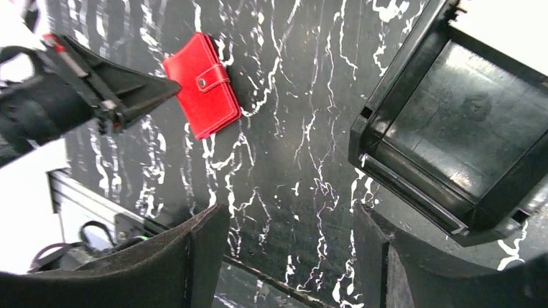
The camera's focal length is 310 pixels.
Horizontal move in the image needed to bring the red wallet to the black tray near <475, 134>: right.
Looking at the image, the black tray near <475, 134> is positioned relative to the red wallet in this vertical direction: down.
